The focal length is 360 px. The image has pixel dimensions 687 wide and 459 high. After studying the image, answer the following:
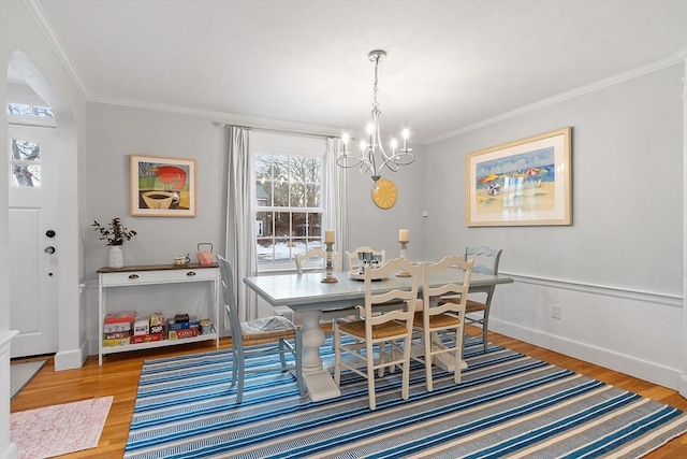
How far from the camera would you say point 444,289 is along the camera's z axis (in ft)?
8.73

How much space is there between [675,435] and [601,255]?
1.50m

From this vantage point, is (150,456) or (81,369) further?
(81,369)

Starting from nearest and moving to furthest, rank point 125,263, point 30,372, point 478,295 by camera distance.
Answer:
1. point 30,372
2. point 125,263
3. point 478,295

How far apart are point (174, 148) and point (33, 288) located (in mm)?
1845

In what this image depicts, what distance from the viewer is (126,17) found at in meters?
2.19

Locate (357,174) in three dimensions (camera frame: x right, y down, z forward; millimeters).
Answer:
(195, -735, 4832)

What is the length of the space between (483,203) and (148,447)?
390 cm

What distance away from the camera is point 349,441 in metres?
2.06

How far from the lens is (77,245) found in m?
3.14

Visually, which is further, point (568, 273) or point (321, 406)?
point (568, 273)

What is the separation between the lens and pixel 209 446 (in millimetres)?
2020

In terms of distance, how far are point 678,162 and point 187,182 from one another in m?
4.36

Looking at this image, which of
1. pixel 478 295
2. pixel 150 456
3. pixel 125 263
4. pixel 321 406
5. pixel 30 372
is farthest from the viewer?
pixel 478 295

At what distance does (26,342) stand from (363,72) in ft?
12.7

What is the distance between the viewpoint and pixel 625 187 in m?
3.01

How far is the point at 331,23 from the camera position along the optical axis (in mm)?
2238

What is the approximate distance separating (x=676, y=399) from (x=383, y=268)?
229 centimetres

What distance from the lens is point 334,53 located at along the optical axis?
103 inches

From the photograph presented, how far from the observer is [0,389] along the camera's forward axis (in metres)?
1.71

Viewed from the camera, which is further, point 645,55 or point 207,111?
point 207,111

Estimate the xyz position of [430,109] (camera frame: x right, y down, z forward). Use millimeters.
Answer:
(941, -1293, 3873)

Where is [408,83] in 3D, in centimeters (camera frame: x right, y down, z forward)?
(57, -129, 318)
